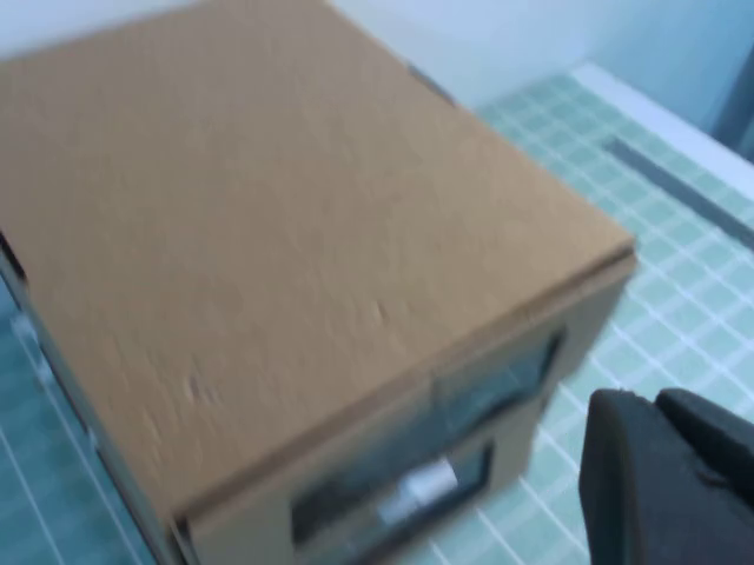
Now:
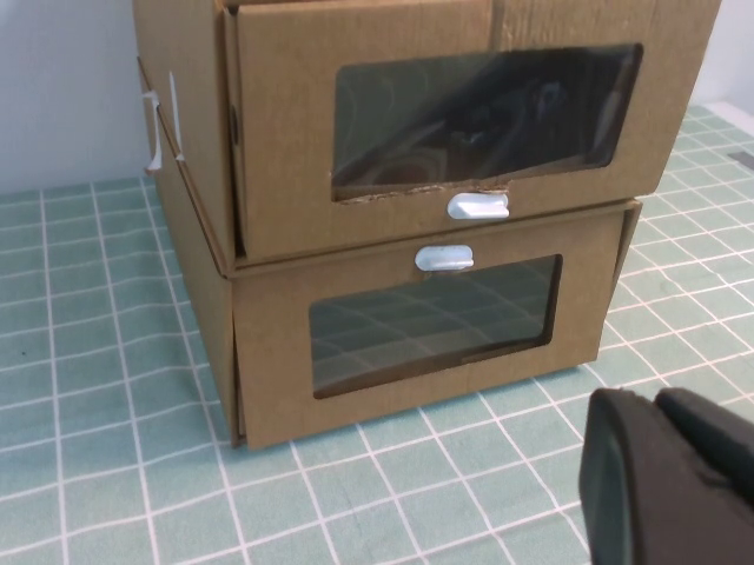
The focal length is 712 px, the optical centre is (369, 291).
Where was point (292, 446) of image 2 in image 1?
out of view
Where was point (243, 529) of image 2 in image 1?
out of view
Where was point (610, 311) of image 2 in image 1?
hidden
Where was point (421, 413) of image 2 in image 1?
out of view
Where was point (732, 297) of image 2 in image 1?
[626, 356]
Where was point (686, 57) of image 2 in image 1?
[591, 320]
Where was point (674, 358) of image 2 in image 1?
hidden
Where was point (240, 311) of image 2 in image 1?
out of view
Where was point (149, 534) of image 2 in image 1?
out of view
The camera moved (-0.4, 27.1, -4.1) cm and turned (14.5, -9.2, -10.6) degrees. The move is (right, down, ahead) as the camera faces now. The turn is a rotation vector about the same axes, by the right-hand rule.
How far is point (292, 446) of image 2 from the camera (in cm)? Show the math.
Match in image 1: out of view, so can't triangulate
Depth by eye ≈ 47.0 cm
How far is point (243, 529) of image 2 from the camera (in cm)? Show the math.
Match in image 1: out of view, so can't triangulate
Depth by eye ≈ 42.0 cm
